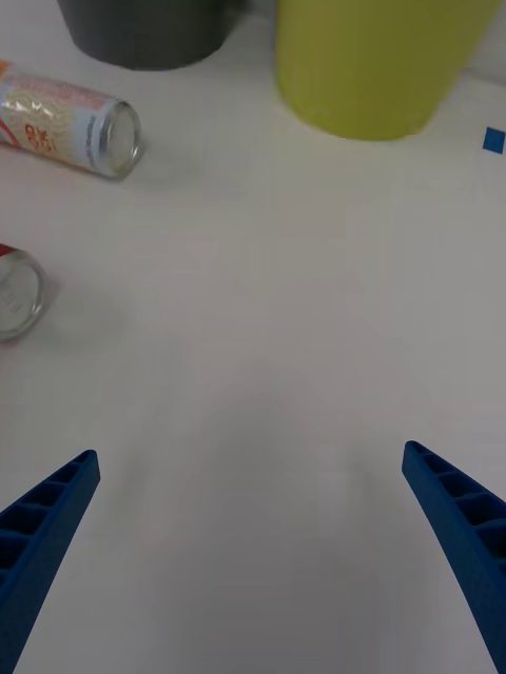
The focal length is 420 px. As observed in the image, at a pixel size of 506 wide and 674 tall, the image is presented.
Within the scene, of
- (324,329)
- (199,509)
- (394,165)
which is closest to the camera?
(199,509)

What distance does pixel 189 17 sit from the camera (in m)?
0.364

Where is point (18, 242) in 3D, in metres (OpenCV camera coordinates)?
(-0.160, -0.065, 0.281)

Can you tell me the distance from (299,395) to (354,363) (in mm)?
42

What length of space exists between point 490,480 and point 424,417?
0.048 m

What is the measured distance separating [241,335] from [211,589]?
0.139 metres

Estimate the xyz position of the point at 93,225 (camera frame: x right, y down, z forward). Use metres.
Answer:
(-0.113, -0.080, 0.295)

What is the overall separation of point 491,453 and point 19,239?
0.331 m

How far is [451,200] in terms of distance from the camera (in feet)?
1.121

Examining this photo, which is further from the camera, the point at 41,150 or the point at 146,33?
the point at 146,33

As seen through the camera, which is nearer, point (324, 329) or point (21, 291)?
point (21, 291)

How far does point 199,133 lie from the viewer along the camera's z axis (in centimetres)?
35.6

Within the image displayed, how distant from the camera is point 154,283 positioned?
275mm

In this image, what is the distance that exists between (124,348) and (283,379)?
0.097 metres

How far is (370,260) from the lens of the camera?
11.86 inches

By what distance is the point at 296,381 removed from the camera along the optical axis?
0.249m

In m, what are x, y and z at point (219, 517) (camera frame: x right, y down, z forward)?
(-0.016, 0.091, 0.208)

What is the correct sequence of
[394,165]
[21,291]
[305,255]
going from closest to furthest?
[21,291] → [305,255] → [394,165]

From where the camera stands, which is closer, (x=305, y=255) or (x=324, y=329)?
(x=324, y=329)

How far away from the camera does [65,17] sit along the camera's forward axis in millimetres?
379

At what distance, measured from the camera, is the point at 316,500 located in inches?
8.51

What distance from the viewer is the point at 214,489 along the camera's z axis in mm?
215

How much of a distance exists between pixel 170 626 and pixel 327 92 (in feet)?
1.243
